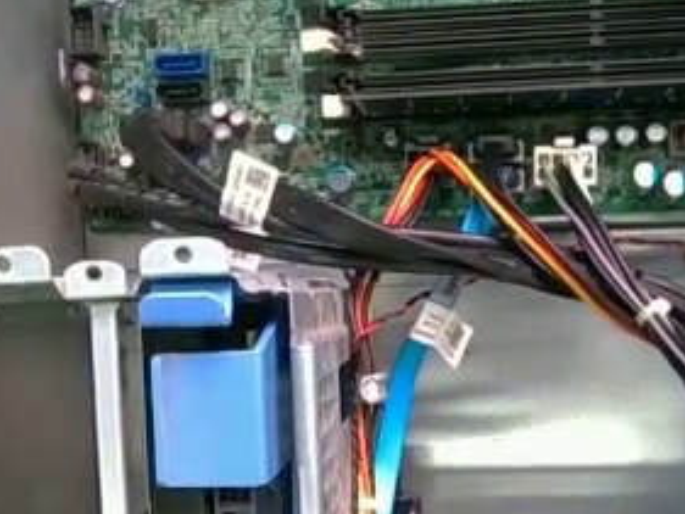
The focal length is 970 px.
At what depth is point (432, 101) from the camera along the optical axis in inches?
11.74

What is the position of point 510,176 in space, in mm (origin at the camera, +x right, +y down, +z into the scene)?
(53, -25, 306)

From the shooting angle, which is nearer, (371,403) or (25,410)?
(371,403)

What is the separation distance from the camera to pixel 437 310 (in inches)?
11.02

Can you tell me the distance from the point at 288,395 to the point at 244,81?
154 mm

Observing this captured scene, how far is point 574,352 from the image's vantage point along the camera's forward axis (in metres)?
0.330

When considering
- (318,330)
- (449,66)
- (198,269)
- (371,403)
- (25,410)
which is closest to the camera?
(198,269)

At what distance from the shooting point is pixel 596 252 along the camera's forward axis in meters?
0.261

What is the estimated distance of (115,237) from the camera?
340 mm

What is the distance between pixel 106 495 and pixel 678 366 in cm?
15.3

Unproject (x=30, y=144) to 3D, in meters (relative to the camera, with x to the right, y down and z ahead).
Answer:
(-0.095, -0.034, 0.304)

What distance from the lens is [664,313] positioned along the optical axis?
25.5 centimetres

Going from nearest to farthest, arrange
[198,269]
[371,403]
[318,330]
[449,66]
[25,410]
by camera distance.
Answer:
[198,269] → [318,330] → [371,403] → [25,410] → [449,66]

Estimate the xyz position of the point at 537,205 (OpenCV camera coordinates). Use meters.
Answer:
(0.062, -0.016, 0.309)

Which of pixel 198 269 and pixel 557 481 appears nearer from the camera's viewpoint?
pixel 198 269

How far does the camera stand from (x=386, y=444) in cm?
27.5

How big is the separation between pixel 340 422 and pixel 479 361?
108mm

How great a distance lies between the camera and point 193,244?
185 mm

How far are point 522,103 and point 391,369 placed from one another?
9.1 cm

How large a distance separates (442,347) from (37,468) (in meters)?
0.129

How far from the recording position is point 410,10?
0.316 m

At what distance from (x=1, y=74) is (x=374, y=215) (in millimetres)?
120

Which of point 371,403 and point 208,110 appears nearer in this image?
point 371,403
